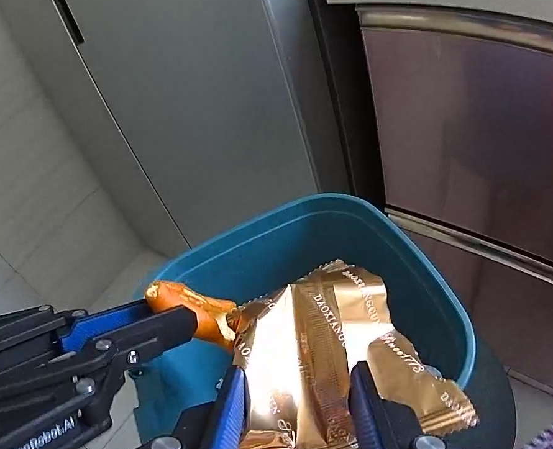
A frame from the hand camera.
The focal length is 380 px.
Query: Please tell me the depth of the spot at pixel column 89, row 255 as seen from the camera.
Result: 1304 millimeters from the camera.
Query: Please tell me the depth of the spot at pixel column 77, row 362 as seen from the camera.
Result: 117 millimeters from the camera.
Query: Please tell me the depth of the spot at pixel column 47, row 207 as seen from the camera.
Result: 1124 millimeters from the camera.
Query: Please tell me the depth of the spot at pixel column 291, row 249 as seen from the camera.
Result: 316 millimeters from the camera.
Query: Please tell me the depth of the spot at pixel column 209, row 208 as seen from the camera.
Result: 813 millimeters from the camera.
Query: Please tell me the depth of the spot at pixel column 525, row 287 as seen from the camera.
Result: 494 millimeters from the camera.
